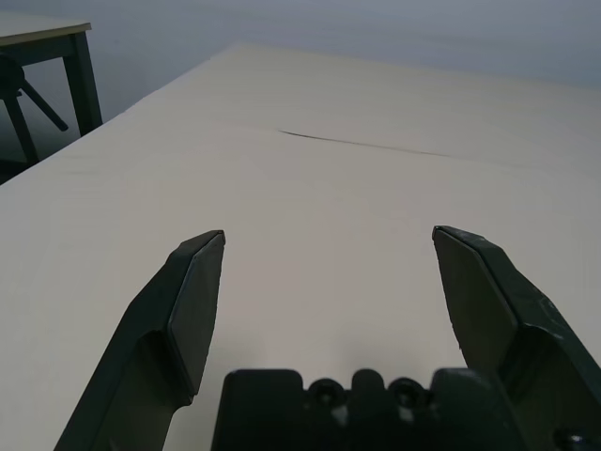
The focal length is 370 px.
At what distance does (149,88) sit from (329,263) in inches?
48.50

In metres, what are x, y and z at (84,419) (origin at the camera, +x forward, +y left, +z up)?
(0.061, 0.035, -0.032)

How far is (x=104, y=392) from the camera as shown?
64 millimetres

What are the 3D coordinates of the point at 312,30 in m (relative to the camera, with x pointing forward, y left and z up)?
(0.954, -0.033, 0.506)

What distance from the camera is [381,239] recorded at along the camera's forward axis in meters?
0.251

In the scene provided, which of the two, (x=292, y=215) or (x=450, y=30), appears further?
(x=450, y=30)

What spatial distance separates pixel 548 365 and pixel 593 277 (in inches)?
8.51

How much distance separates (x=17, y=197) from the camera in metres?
0.242

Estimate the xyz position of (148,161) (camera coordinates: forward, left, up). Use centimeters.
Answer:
(31.0, 12.6, 5.5)

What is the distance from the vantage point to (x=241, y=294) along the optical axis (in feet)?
0.629

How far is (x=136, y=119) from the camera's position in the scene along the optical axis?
39.0cm

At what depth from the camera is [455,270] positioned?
0.109m

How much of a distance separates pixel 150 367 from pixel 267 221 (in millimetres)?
180

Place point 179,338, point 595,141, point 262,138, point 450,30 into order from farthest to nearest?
point 450,30 → point 595,141 → point 262,138 → point 179,338

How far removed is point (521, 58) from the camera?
0.860 m

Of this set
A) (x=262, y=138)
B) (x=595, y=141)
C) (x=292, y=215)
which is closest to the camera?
(x=292, y=215)

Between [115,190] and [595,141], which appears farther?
[595,141]

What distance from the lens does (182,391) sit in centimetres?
8.7

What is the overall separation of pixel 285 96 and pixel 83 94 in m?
0.650

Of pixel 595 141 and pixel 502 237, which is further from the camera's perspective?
pixel 595 141

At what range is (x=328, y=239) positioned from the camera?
243 mm

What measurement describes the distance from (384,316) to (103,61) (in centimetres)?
139.2

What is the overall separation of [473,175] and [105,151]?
1.114ft
